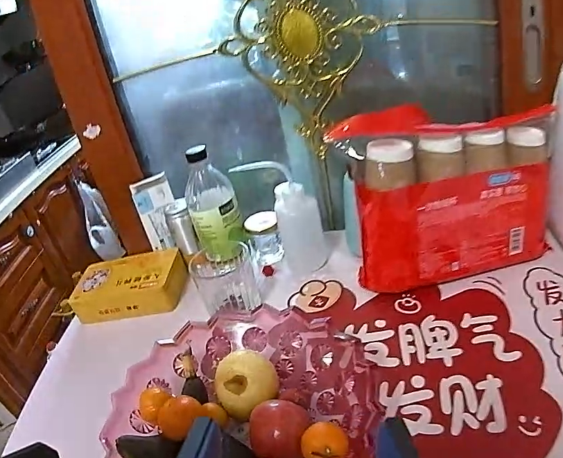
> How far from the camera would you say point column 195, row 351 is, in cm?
About 46.5 cm
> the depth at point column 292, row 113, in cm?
About 66.2 cm
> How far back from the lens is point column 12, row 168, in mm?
About 1450 mm
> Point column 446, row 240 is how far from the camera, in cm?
About 50.8 cm
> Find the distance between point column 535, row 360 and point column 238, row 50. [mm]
About 582 mm
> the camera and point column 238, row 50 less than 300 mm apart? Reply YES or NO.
NO
